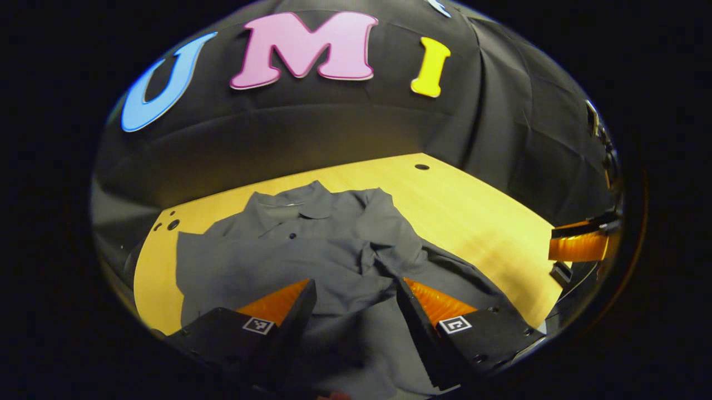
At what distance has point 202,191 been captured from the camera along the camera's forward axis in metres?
0.428

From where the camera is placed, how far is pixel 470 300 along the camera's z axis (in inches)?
6.94

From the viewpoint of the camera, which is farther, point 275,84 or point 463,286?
point 275,84

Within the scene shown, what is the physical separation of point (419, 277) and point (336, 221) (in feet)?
0.661

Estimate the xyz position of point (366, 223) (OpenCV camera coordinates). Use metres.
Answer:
(0.021, 0.042, 0.336)

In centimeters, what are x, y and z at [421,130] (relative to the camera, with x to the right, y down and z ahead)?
(26.2, -32.9, 61.0)

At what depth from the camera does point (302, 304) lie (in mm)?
98

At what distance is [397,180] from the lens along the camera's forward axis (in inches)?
20.09

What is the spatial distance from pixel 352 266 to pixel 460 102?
764 mm

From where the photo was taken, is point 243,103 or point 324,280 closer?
point 324,280

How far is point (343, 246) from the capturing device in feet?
0.949

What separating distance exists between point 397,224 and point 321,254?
151 millimetres

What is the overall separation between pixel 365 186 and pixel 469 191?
1.068 feet

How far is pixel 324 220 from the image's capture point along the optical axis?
1.185 ft

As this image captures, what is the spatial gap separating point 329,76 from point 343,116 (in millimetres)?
145

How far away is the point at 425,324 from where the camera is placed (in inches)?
2.68

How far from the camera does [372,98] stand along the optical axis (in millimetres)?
434

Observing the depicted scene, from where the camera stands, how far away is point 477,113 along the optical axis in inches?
19.69

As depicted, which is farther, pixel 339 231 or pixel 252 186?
pixel 252 186

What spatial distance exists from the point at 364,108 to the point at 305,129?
7.33 inches

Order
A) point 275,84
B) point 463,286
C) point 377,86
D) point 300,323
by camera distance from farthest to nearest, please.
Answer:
point 377,86 → point 275,84 → point 463,286 → point 300,323

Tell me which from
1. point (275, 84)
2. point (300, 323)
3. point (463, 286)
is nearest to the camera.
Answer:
point (300, 323)

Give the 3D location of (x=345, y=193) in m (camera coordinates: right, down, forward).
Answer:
(-0.023, -0.030, 0.426)
